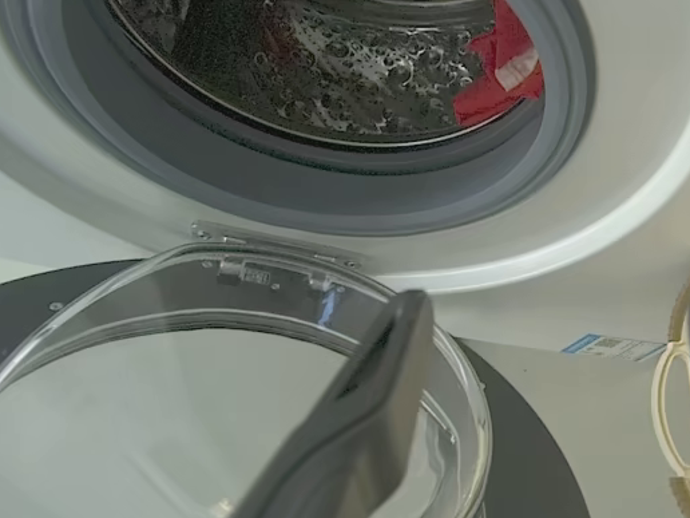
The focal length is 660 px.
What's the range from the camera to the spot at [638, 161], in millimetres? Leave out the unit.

402

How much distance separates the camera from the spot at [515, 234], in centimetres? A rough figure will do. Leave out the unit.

51

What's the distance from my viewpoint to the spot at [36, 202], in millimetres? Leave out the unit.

516

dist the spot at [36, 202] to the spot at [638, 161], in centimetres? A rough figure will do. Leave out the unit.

41

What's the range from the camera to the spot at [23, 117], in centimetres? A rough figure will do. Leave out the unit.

46

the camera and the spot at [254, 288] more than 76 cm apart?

no

